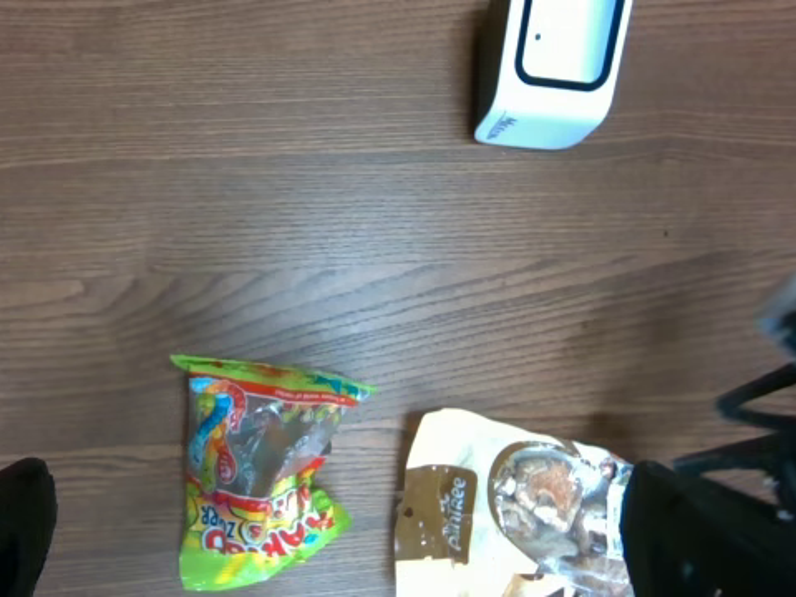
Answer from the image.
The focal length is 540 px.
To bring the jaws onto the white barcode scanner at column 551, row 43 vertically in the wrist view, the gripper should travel 6.9 centimeters up.
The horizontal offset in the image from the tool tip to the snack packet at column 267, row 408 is 4.3 centimeters left.
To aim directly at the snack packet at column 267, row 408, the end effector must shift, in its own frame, down.
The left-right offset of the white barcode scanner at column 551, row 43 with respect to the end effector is 15.5 centimeters right.
